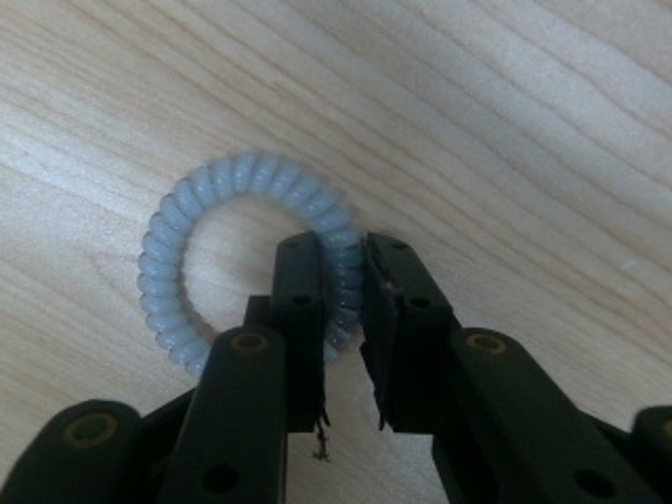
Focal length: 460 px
[request] Compute the depth of point column 47, row 255 in camera coordinates.
Options: 2.6 inches | 6.4 inches | 10.1 inches | 4.1 inches
[reply] 4.1 inches
[request] Please compute the straight-line distance between point column 631, row 148 and point column 530, row 95.
Options: 5.0 inches | 1.1 inches | 10.7 inches | 2.3 inches
[reply] 1.1 inches
[request] What's the depth to point column 156, row 87?
Options: 3.9 inches | 2.7 inches
[reply] 3.9 inches
[request] Distance from camera to point column 530, row 278: does it exceed 3 inches?
Options: No | Yes
[reply] Yes
[request] Checking: how far is point column 633, row 328 from my camera right now?
Options: 3.0 inches | 1.9 inches | 4.8 inches | 1.2 inches
[reply] 4.8 inches
[request] How far is point column 530, row 95 from me, looking through this camera?
Options: 7.5 inches | 4.3 inches
[reply] 4.3 inches
